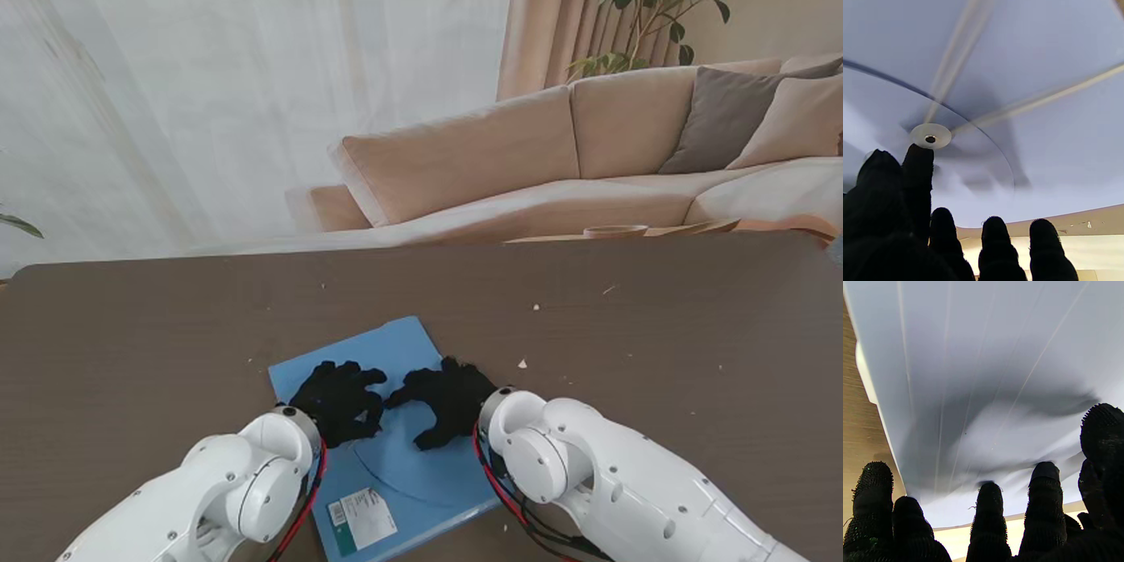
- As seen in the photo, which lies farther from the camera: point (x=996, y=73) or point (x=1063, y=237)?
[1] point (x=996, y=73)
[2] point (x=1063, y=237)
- 2
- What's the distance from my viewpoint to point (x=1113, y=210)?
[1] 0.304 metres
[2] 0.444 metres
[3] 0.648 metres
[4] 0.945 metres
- 1
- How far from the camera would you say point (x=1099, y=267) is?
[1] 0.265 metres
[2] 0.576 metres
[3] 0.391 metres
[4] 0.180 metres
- 3
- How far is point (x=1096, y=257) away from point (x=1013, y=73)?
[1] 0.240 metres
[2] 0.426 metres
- 2
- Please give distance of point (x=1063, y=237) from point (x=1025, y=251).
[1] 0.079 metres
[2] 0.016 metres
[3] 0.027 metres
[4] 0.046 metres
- 1
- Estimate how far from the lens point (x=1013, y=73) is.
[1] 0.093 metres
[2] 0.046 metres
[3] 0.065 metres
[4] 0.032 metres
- 1
